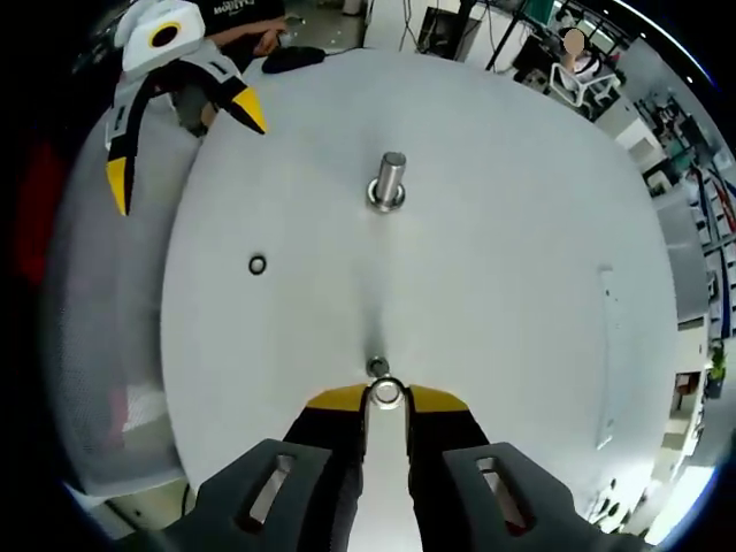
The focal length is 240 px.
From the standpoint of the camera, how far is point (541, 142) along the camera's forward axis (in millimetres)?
290

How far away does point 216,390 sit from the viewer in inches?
6.85

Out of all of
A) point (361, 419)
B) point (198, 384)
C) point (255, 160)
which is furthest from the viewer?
point (255, 160)

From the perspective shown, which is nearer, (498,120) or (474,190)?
(474,190)

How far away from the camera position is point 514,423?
194 mm

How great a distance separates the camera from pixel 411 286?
0.700 feet

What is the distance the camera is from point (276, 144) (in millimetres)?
233

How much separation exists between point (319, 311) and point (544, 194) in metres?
0.32

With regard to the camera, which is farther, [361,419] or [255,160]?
[255,160]

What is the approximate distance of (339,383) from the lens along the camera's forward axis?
0.620 feet

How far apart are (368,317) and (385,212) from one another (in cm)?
10.1

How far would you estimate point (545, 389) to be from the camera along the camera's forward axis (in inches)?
8.07

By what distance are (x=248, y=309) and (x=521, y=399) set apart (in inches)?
11.09

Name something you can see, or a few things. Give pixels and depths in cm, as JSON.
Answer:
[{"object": "washer", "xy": [384, 392], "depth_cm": 11.8}]

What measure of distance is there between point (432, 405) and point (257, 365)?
162 mm

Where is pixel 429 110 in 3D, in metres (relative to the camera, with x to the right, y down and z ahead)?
(0.072, -0.233, 0.269)

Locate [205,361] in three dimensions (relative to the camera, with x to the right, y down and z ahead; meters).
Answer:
(-0.161, 0.075, 0.178)

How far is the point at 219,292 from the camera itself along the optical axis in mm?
194
